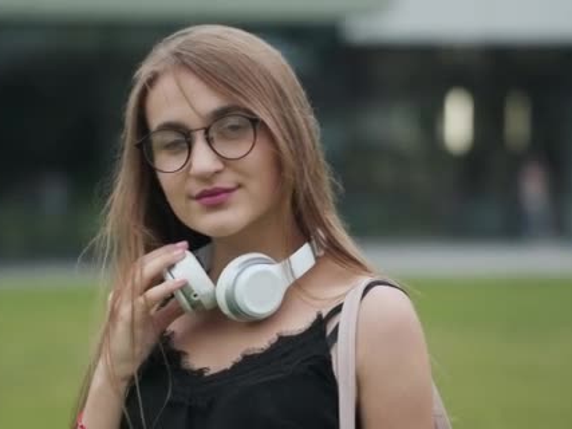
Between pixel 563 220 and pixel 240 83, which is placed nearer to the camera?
pixel 240 83

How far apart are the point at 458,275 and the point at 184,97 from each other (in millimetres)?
15835

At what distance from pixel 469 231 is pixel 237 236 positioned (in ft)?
77.4

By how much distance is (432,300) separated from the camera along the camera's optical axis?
14.2 meters

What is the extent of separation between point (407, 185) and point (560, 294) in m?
10.2

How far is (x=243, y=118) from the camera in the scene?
2149 millimetres

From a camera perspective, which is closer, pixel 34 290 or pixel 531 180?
pixel 34 290

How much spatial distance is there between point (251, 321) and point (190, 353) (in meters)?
0.15

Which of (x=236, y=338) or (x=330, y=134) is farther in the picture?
(x=330, y=134)

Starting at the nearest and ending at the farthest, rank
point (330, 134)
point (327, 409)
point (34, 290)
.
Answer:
point (327, 409) → point (34, 290) → point (330, 134)

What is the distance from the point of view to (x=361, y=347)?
201cm

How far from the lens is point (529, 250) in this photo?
23643 millimetres

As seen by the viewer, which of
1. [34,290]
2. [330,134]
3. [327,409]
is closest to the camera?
[327,409]

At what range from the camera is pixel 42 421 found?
25.9 ft

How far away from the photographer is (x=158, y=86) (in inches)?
87.3

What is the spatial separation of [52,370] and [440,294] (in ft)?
21.5

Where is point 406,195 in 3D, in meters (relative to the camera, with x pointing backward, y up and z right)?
(-24.95, 0.43, 2.66)

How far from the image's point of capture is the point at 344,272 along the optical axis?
2.24 m

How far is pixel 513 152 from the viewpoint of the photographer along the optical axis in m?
25.6

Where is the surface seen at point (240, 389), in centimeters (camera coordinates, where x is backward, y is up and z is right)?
(-210, -33, -9)

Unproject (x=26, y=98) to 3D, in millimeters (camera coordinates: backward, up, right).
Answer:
(-21664, 2259, -5061)

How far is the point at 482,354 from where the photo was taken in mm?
10477

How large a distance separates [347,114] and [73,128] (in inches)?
237
